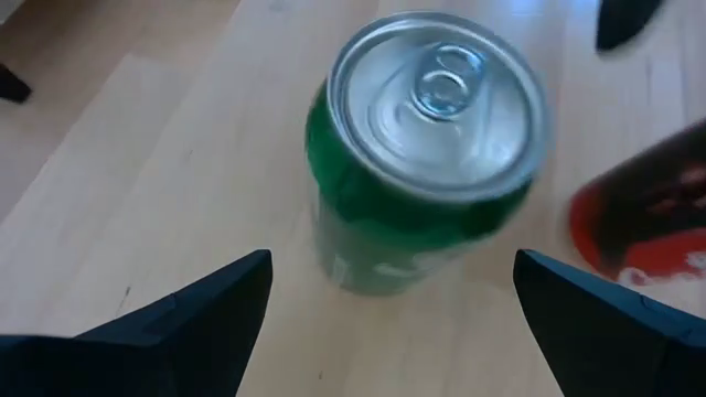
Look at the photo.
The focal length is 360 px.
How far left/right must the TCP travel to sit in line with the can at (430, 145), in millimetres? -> Something like 10 mm to the right.
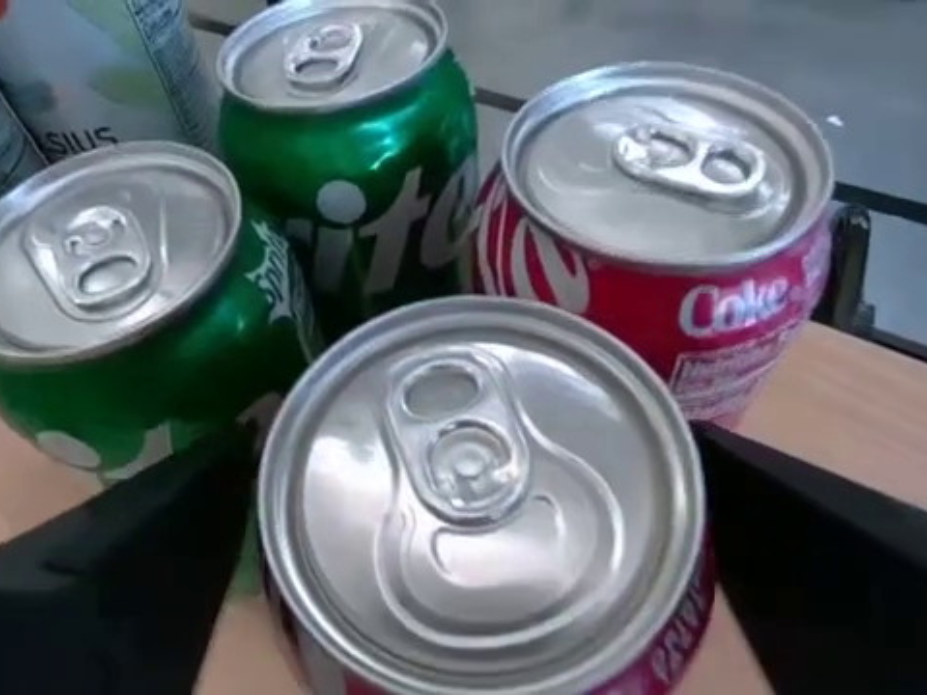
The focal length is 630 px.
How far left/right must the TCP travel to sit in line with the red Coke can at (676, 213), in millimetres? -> Something like 32 mm to the right.
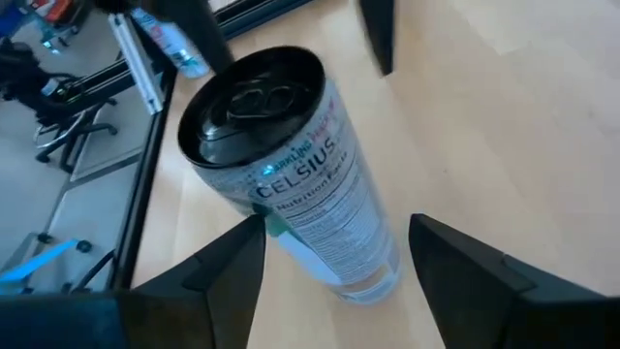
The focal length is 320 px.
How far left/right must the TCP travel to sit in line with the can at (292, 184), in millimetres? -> Something like 16 mm to the left.
